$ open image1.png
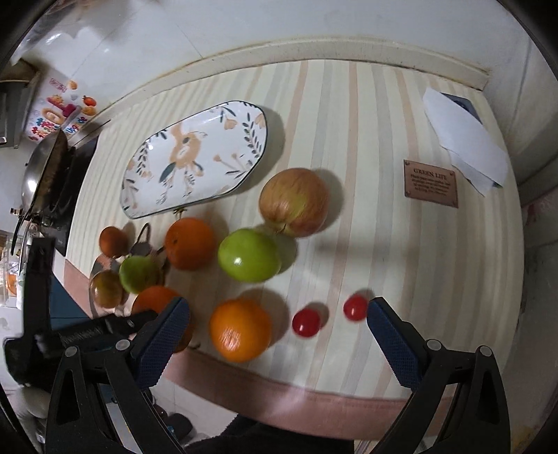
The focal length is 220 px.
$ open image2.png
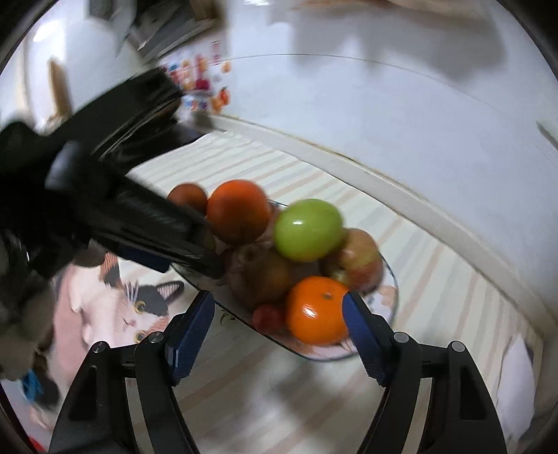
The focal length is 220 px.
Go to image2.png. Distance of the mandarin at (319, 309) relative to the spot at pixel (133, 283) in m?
0.202

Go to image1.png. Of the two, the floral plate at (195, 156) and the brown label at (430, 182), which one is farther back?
floral plate

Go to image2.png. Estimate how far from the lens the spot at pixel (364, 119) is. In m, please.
0.284

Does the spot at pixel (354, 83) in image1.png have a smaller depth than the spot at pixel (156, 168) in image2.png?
yes

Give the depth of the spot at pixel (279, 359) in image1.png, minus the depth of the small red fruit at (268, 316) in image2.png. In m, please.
0.057

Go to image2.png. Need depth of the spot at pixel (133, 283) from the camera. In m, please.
0.201

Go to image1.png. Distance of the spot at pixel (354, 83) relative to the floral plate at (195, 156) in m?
0.263

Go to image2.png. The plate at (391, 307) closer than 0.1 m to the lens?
no

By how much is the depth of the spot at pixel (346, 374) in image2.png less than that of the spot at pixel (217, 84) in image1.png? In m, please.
0.177

